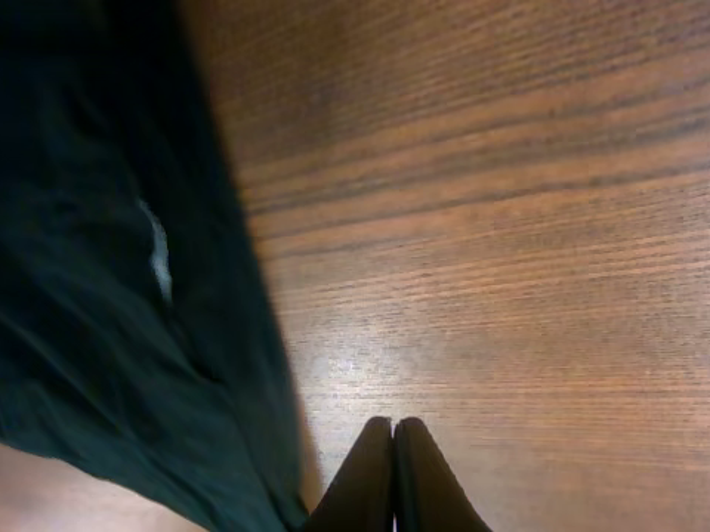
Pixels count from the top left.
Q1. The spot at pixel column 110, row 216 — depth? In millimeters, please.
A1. Around 229 mm.

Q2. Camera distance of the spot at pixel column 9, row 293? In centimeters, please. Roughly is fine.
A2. Around 31 cm.

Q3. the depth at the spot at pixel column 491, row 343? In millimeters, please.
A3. Around 165 mm.

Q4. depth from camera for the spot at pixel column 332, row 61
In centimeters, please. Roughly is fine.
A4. Around 14 cm.

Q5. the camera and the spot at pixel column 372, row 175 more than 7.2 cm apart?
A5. Yes.

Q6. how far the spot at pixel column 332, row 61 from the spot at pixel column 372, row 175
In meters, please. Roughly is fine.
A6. Around 0.04 m.

